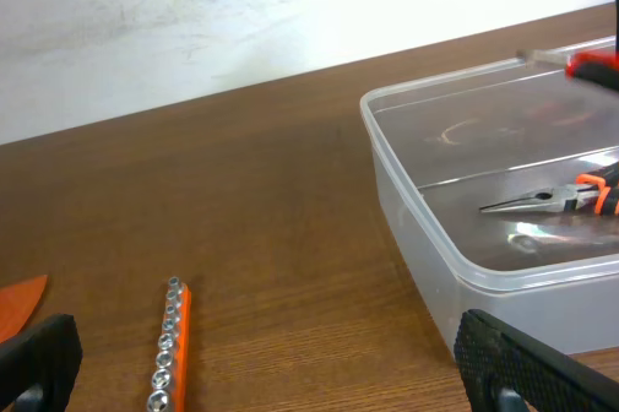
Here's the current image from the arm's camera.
Operator: how far forward must the claw go to be level with the pliers seen at (595, 191)
A: 192 mm
B: 286 mm
C: 129 mm
Robot: A
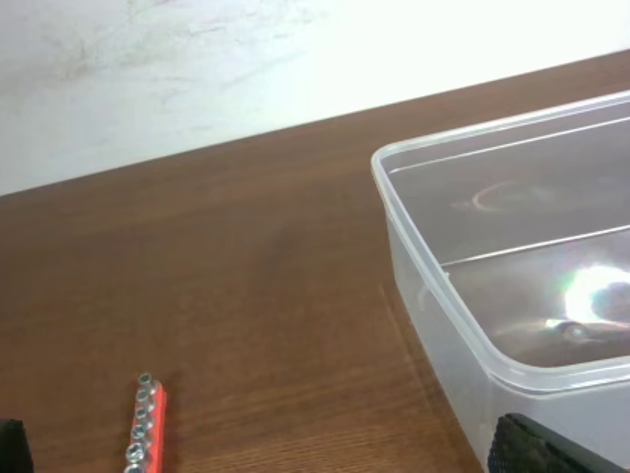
Operator: how far forward must the claw go to be level with the container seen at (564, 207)
A: 26 mm
B: 54 mm
C: 114 mm
D: 240 mm
Robot: D
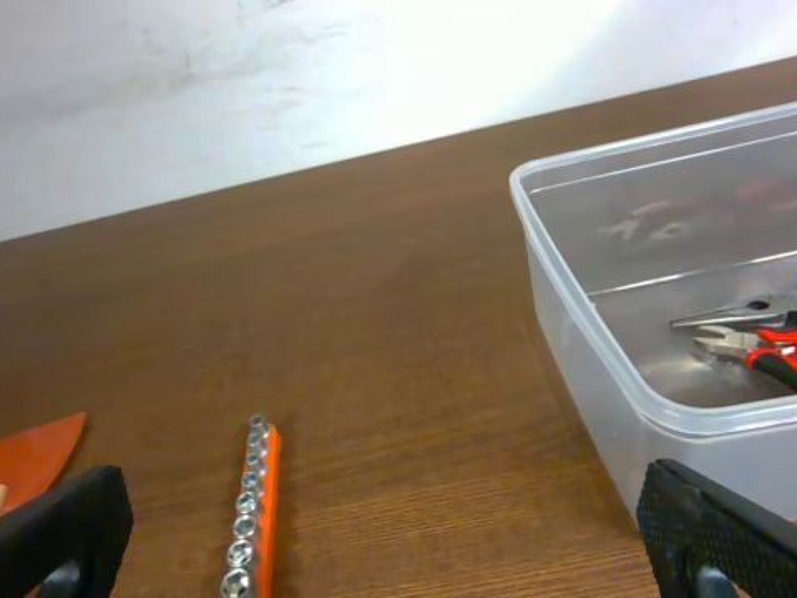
Operator: how far forward must the claw go to be level with the pliers seen at (764, 348)
A: 175 mm
B: 507 mm
C: 355 mm
D: 249 mm
Robot: A
